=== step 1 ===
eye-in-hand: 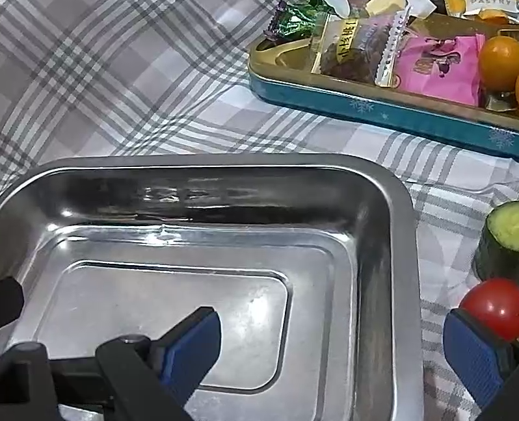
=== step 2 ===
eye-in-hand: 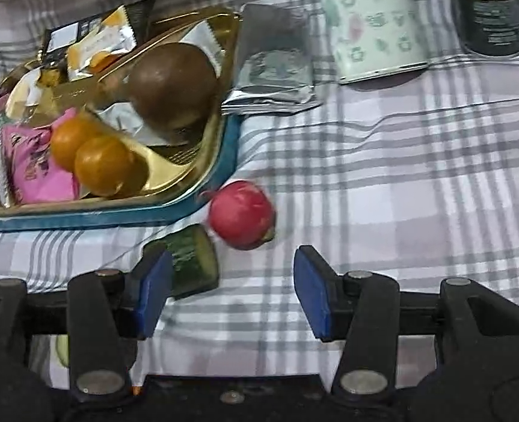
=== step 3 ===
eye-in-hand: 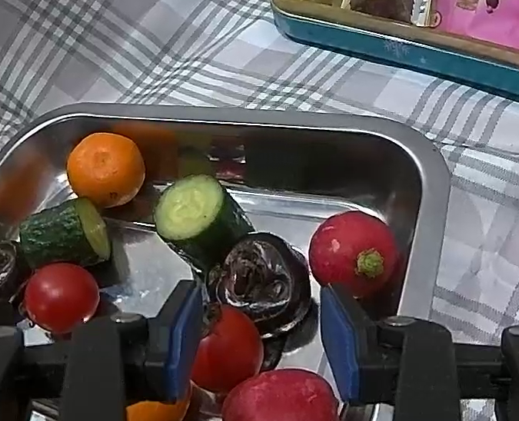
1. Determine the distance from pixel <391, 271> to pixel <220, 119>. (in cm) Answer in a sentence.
From pixel <391, 271> to pixel <220, 119> it is 12 centimeters.
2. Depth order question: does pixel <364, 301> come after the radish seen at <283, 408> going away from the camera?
Yes.
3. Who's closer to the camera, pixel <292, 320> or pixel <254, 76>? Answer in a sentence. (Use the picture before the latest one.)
Out of pixel <292, 320> and pixel <254, 76>, closest to the camera is pixel <292, 320>.
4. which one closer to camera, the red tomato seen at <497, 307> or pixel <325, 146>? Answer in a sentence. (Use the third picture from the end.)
Of the red tomato seen at <497, 307> and pixel <325, 146>, the camera is closer to the red tomato seen at <497, 307>.
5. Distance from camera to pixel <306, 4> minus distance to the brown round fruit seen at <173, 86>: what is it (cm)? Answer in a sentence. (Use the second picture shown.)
With the brown round fruit seen at <173, 86> set to zero depth, pixel <306, 4> sits at 8 centimeters.
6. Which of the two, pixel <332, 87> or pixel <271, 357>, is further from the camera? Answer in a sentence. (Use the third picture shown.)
Depth comparison of pixel <332, 87> and pixel <271, 357>: the farther is pixel <332, 87>.
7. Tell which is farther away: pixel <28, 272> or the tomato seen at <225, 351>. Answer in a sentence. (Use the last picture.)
Between pixel <28, 272> and the tomato seen at <225, 351>, the object deeper in the scene is pixel <28, 272>.
